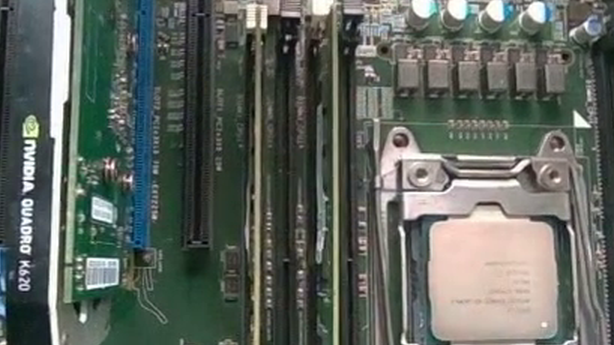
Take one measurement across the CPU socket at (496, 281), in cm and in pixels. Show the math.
Physical size ~ 7.7 cm
Edge pixels: (371, 285), (594, 278)
Apparent size = sqrt((594 - 371)**2 + (285 - 278)**2) = 223 px
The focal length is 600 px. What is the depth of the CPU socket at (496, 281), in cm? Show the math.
Distance from the camera = focal length * physical size / apparent size = 600 * 7.7 / 223 = 20.7 cm
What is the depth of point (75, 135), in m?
0.125
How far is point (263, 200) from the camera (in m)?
0.195
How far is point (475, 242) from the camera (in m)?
0.195
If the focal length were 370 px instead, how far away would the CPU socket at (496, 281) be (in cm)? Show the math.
Distance from the camera = focal length * physical size / apparent size = 370 * 7.7 / 223 = 12.8 cm
